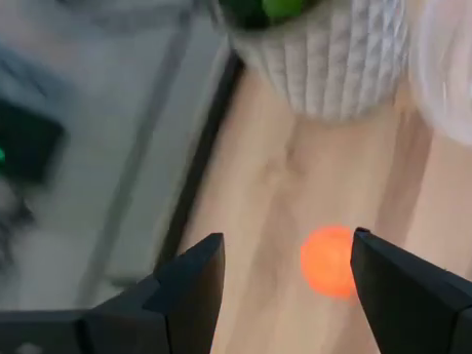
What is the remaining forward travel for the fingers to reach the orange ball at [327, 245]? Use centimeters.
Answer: 12.4 centimeters
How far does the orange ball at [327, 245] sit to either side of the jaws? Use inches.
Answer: 1.7 inches to the right
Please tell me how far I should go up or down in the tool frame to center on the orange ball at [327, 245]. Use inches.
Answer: 2.8 inches down
